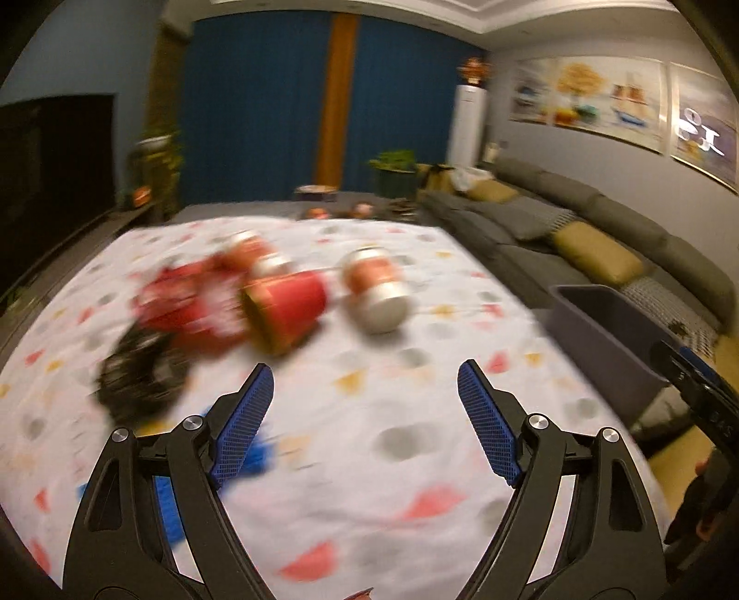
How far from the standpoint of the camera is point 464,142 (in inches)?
111.44

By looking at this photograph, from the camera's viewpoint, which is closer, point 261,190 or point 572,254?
point 572,254

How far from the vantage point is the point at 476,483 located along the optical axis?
0.165 meters

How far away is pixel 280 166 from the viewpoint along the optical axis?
9.519 feet

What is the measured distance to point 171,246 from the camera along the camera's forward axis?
437 mm

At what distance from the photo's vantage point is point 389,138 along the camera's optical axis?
2974mm

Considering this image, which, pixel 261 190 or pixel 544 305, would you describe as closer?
pixel 544 305

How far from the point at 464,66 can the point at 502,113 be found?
0.763m

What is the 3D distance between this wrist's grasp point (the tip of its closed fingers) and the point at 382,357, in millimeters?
149

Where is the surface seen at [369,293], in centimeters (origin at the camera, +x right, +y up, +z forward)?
(0.3, 0.1, 29.0)

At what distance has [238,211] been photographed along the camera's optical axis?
267.9 cm

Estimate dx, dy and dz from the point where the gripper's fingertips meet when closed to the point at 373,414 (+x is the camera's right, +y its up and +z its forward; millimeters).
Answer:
(6, -64, 87)

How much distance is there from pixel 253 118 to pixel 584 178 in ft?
10.982

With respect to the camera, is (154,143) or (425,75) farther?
(425,75)

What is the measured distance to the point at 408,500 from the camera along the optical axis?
0.154 meters

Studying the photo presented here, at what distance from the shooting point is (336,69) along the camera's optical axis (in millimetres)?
2401

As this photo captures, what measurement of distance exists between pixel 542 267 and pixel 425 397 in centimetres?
138.8

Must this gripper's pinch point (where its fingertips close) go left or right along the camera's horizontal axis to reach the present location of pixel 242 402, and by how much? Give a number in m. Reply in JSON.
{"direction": "left", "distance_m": 0.042}

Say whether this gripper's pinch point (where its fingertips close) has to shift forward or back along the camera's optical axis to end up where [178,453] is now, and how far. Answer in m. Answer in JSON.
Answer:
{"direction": "back", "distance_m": 0.076}

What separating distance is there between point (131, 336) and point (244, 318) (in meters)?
0.122

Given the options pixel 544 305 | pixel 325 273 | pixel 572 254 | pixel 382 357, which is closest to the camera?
pixel 382 357

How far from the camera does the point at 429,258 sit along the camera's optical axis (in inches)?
19.64

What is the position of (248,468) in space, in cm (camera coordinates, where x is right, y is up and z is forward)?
(-8.1, -11.9, 15.3)

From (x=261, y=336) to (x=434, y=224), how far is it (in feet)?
7.629

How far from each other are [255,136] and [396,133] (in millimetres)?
1649

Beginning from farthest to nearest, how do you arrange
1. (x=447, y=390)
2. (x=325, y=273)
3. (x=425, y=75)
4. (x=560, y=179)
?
(x=425, y=75) → (x=560, y=179) → (x=325, y=273) → (x=447, y=390)

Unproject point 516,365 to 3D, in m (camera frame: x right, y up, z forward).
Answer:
(0.170, -0.081, 0.280)
